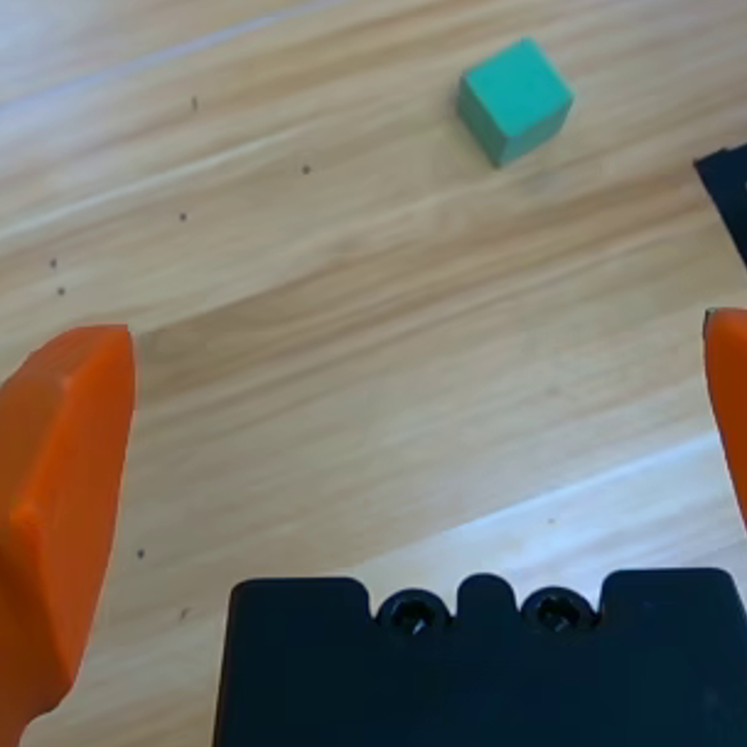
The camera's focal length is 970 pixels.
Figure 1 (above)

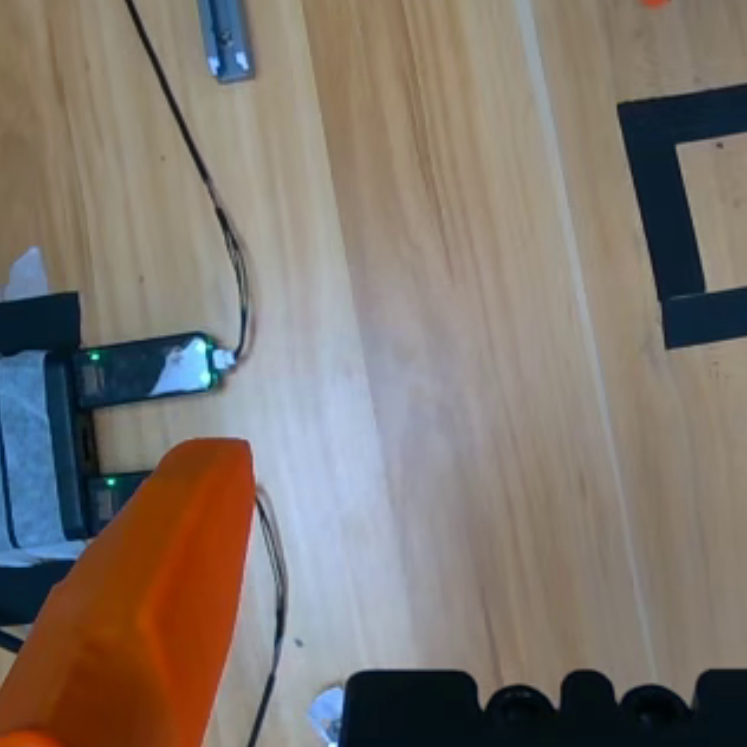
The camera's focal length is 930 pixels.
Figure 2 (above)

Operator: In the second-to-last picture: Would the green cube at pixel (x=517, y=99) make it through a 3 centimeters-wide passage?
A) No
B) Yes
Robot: A) No
